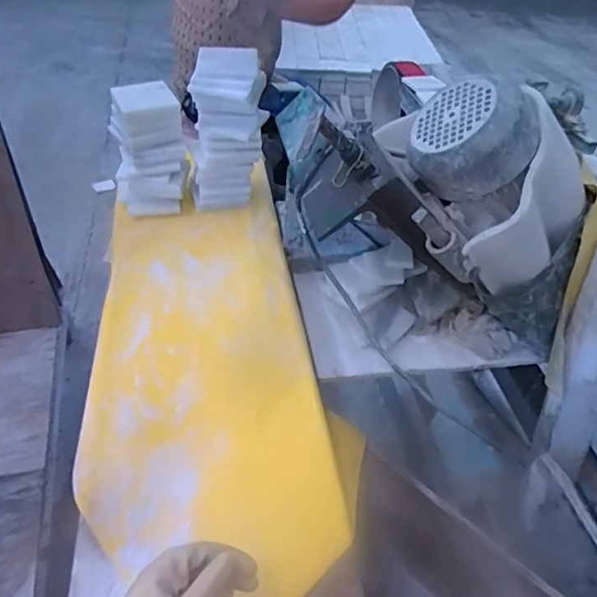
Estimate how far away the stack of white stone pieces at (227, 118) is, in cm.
90.0
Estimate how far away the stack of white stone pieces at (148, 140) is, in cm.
92.9
